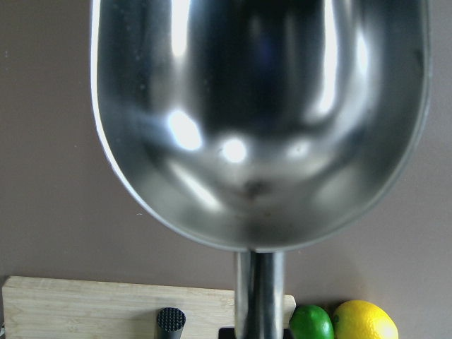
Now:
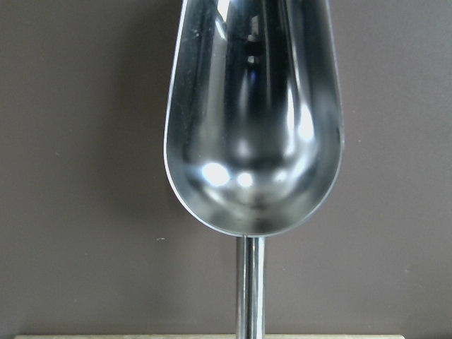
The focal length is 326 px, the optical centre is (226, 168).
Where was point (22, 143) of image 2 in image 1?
[49, 135]
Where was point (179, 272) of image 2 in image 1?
[148, 239]
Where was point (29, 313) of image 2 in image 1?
[24, 260]
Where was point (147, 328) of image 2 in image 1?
[116, 278]
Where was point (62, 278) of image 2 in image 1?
[58, 236]
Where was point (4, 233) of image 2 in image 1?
[19, 198]
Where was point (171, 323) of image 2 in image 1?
[135, 276]
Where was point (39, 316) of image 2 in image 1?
[33, 263]
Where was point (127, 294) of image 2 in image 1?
[106, 251]
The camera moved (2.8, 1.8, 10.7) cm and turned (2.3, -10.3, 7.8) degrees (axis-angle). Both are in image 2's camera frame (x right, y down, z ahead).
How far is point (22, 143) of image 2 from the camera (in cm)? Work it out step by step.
Match in image 1: (49, 135)
Lens distortion: small
Corrected for the turn = (49, 135) rotated by (-2.3, 10.3, -7.8) degrees = (117, 169)
Parallax in x = 117 - 22 = 95 px
Pixels from centre = 117 - 226 = -109 px
Depth = (focal length * move right - pixels from centre * move ahead) / parallax = (326 * 2.8 - (-109) * 10.7) / 95 = (912.8 - (-1166.3)) / 95 = 2079.1 / 95 = 21.9 cm
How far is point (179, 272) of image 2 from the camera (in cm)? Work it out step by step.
Match in image 1: (148, 239)
Lens distortion: small
Corrected for the turn = (148, 239) rotated by (-2.3, 10.3, -7.8) degrees = (218, 257)
Parallax in x = 218 - 179 = 39 px
Pixels from centre = 218 - 226 = -8 px
Depth = (focal length * move right - pixels from centre * move ahead) / parallax = (326 * 2.8 - (-8) * 10.7) / 39 = (912.8 - (-85.6)) / 39 = 998.4 / 39 = 25.6 cm
